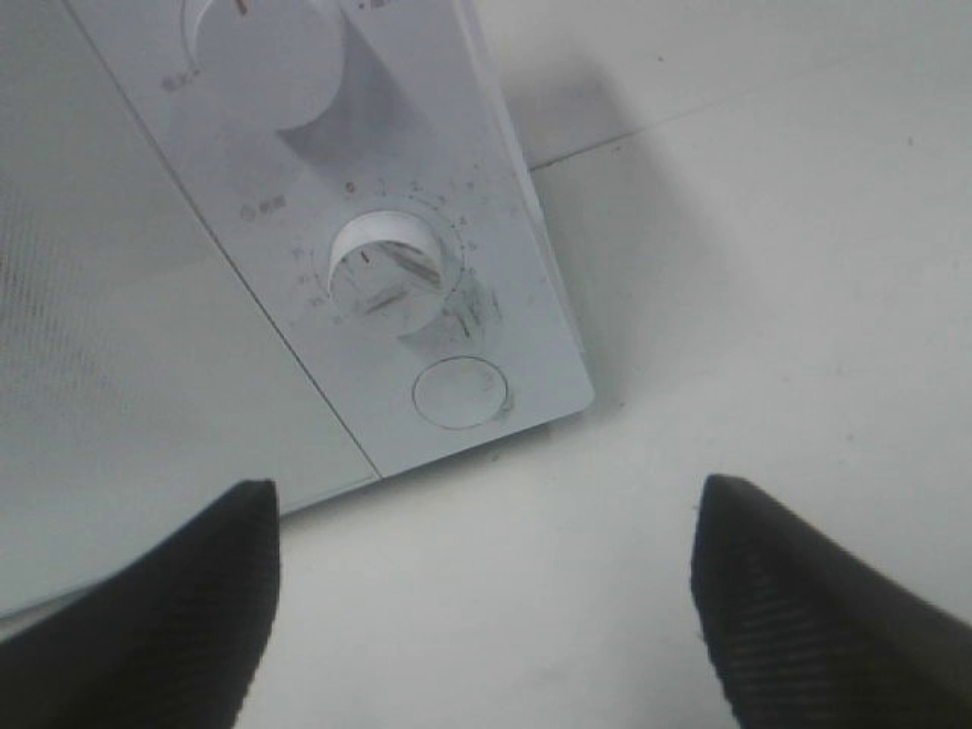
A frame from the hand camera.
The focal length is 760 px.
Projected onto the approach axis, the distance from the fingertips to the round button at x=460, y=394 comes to 15.6 cm.
